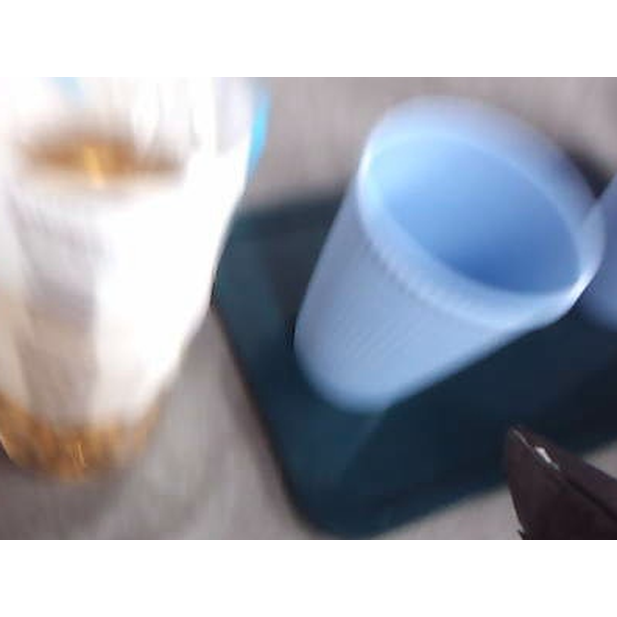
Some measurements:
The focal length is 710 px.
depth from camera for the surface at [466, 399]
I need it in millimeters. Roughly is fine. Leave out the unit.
323
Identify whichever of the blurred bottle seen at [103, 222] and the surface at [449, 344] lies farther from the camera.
surface at [449, 344]
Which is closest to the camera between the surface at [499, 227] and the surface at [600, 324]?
surface at [499, 227]
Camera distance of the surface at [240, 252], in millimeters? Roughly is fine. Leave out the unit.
325
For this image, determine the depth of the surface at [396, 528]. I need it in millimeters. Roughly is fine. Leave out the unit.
279
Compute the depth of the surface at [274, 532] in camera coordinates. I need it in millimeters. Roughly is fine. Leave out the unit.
271
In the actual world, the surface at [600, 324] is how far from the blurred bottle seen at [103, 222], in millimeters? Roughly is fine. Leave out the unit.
307
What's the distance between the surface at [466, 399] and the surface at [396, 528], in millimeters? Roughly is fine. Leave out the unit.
72
